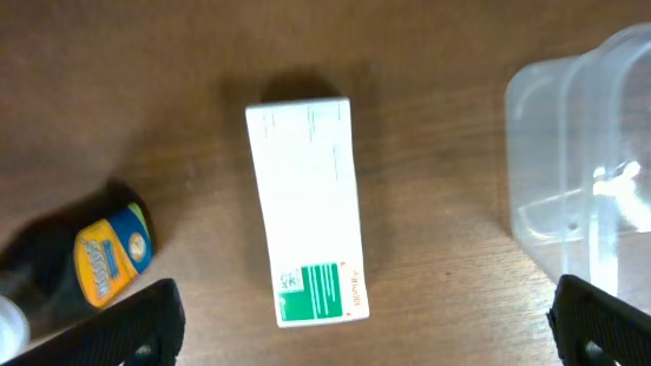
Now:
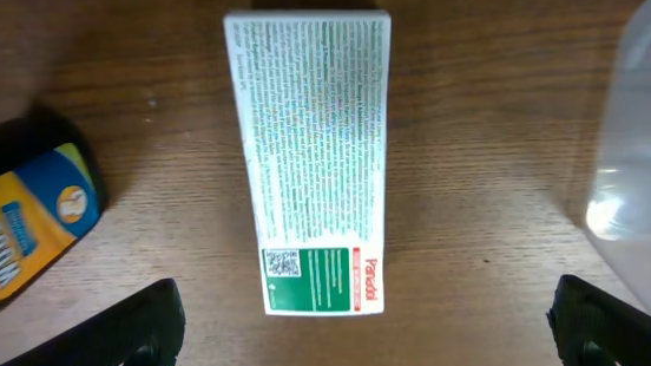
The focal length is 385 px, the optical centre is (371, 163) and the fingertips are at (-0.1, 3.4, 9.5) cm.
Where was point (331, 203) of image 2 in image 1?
[322, 229]
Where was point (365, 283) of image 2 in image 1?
[352, 291]
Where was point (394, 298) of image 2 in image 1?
[380, 311]
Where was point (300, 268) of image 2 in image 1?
[302, 282]
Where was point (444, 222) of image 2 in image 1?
[410, 244]
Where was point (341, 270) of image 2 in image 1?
[333, 281]
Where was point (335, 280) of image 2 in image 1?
[329, 290]
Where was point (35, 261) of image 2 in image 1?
[116, 284]
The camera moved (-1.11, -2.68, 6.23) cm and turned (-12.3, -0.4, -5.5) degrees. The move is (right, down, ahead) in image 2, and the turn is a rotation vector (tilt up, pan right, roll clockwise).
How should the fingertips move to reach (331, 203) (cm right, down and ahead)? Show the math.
In image 1: (322, 229)
Lens distortion: small
Without the rotation = (322, 229) rotated by (12.3, 0.4, 5.5) degrees = (323, 141)
Parallax in y = 141 - 203 = -62 px
Pixels from centre = 141 - 163 = -22 px
Depth = (focal length × move down - pixels from centre × move ahead) / parallax = (385 × (-2.68) - (-22) × 6.23) / (-62) = (-1031.8 - (-137.06)) / (-62) = -894.74 / (-62) = 14.4 cm
Right of the camera = (x - centre x) × depth / focal length = (331 - 371) × 14.4 / 385 = -1.5 cm
Down from the camera = (y - centre y) × depth / focal length = (203 - 163) × 14.4 / 385 = 1.5 cm
Offset = (right, down, depth) - fingertips = (-1.5, 1.5, 14.4) - (-0.1, 3.4, 9.5) = (-1.4, -1.9, 4.9) cm
Between the fingers? no
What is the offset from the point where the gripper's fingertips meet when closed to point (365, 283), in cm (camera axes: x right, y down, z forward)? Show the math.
In image 1: (352, 291)
Lens distortion: small
Without the rotation = (352, 291) rotated by (12.3, 0.4, 5.5) degrees = (348, 202)
Parallax in y = 202 - 283 = -81 px
Pixels from centre = 202 - 163 = 39 px
Depth = (focal length × move down - pixels from centre × move ahead) / parallax = (385 × (-2.68) - 39 × 6.23) / (-81) = (-1031.8 - 242.97) / (-81) = -1274.77 / (-81) = 15.7 cm
Right of the camera = (x - centre x) × depth / focal length = (365 - 371) × 15.7 / 385 = -0.2 cm
Down from the camera = (y - centre y) × depth / focal length = (283 - 163) × 15.7 / 385 = 4.9 cm
Offset = (right, down, depth) - fingertips = (-0.2, 4.9, 15.7) - (-0.1, 3.4, 9.5) = (-0.1, 1.5, 6.2) cm
Between the fingers? no
